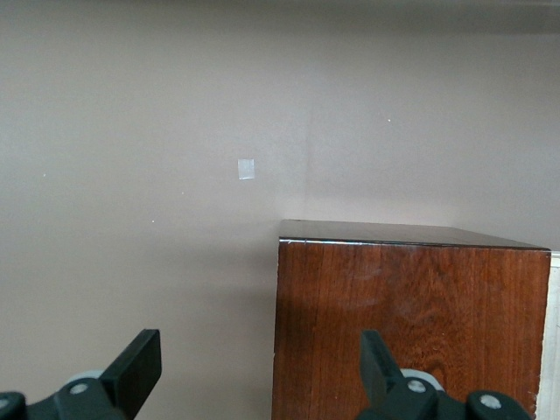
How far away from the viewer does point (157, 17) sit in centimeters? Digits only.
50.6
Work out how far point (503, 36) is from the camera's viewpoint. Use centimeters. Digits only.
50.5
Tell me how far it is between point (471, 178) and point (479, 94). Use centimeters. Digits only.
12.9
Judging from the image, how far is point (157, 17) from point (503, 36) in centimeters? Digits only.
52.2
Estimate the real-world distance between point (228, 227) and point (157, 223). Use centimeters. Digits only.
11.1
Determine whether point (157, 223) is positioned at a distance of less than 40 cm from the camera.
no
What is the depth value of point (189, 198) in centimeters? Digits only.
52.4
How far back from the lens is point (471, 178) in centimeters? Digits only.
51.9
